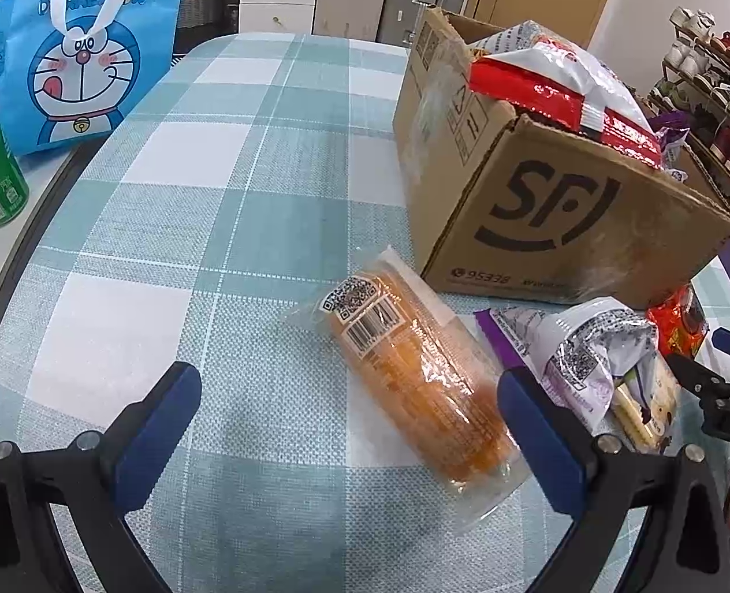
- How much greater is the camera distance to the blue cartoon tote bag @ x=86, y=45 than to the cardboard box @ x=548, y=213, in centimetres? Round it. Number only.
= 10
- the depth at the table @ x=254, y=144, in centimetres? Round it. Number only.
= 22
- Find the distance between the spot at x=206, y=131 and the camera. In centimetres, please. Round it. Number only.
= 23
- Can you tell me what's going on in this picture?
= A gripper with two fingers is held over a checked tablecloth with packaged snacks on it, beside an open cardboard box holding more packets.
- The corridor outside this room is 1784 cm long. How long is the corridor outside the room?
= 1784 cm
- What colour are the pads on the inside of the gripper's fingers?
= Dark blue
